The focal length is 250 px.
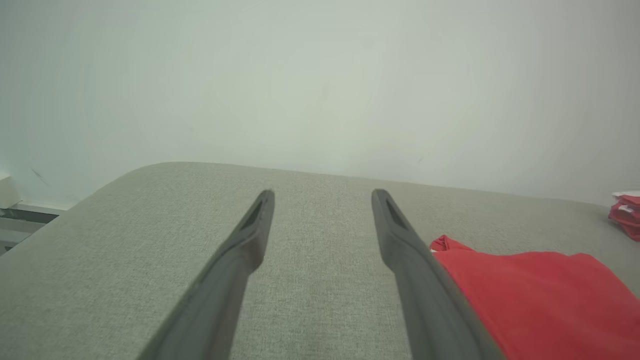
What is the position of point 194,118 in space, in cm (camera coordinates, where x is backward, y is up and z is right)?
(-58.7, 13.2, -29.9)

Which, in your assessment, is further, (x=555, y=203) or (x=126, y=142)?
(x=126, y=142)

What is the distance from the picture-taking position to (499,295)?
0.664ft

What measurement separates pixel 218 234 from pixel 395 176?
0.49 meters

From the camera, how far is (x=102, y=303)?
0.20 meters

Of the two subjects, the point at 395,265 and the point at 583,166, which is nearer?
the point at 395,265

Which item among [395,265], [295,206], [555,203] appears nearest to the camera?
[395,265]

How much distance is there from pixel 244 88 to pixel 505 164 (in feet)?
2.27

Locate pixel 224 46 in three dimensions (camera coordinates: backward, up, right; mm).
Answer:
(-521, 273, -202)

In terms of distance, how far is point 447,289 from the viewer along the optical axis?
0.206 feet

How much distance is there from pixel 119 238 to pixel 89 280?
58mm

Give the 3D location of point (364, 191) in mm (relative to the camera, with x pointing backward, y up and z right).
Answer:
(-413, -31, 78)

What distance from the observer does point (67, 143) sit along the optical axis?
2.019ft

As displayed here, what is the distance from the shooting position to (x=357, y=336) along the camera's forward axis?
0.20m

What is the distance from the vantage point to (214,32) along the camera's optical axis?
0.51 metres

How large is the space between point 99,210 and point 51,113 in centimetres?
50.3

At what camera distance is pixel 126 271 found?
23.0cm

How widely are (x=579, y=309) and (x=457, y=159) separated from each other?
19.07 inches

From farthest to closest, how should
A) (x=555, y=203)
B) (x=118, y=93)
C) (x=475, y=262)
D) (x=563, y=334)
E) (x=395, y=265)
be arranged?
(x=118, y=93) → (x=555, y=203) → (x=475, y=262) → (x=563, y=334) → (x=395, y=265)

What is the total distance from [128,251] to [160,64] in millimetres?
458

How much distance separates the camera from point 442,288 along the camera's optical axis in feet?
0.21

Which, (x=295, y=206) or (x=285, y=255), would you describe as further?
(x=295, y=206)

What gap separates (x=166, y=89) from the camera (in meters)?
0.56
